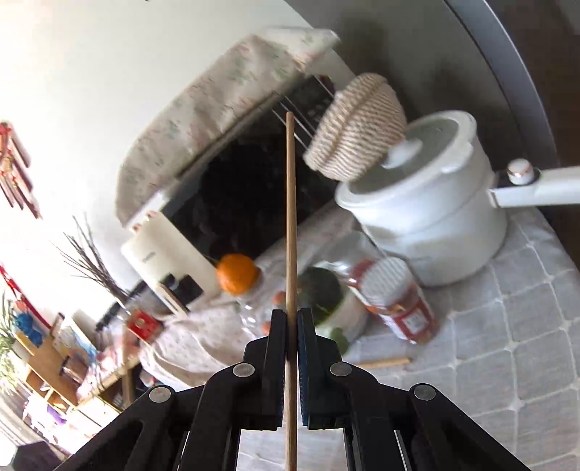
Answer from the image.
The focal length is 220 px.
Looking at this photo, is the spot at pixel x=180, y=359 farther from the camera than the spot at pixel x=179, y=182? Yes or no? yes
i need the depth for the spot at pixel x=337, y=288 about 41.5 cm
What's the straight distance from the spot at pixel x=85, y=383 over to the spot at pixel x=179, y=182? about 129.2 cm
Which one's further back, the spot at pixel x=85, y=383 or the spot at pixel x=405, y=213? the spot at pixel x=85, y=383
Distance between the spot at pixel x=88, y=221 and the spot at pixel x=405, y=213 please about 115.2 cm
How far does the spot at pixel x=180, y=359 sit from the spot at pixel x=337, y=288? about 60.8 cm
i need the depth for the spot at pixel x=88, y=221 about 88.0 cm
